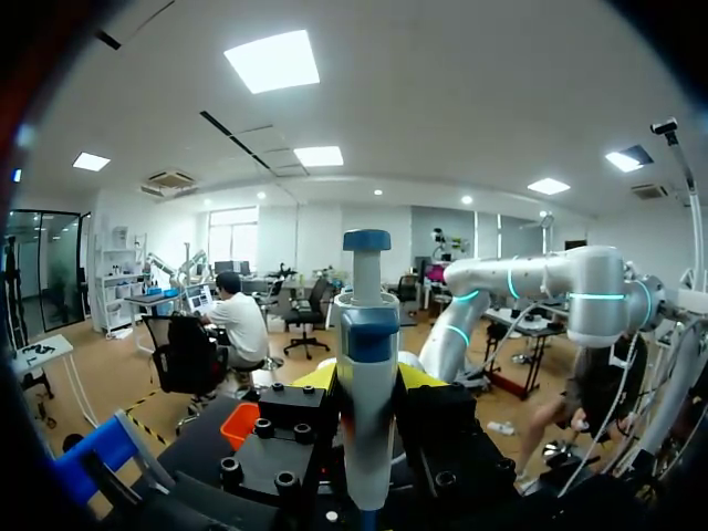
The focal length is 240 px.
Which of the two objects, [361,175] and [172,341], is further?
[361,175]

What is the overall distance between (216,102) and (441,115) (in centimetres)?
208.2

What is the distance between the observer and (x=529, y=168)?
8.100 feet

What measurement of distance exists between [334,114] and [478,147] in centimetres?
169.5

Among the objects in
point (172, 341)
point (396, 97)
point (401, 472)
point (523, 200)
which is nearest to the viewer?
point (401, 472)

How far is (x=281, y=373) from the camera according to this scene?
2.30m

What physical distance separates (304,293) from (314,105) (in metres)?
3.19

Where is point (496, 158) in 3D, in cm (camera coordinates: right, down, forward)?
(171.4, -154.4, 244.6)

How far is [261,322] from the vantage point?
1.78 m

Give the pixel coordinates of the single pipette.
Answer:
(367, 321)

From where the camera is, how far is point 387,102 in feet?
5.40

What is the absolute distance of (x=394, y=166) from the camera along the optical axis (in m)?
3.21

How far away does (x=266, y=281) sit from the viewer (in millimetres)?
4333

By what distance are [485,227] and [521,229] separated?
1.14 m

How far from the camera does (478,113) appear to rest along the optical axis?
158.9 centimetres

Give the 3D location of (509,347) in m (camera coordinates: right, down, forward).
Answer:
(2.265, 1.120, 3.069)

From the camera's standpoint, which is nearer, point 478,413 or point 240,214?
point 478,413

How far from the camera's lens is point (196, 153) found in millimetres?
2143
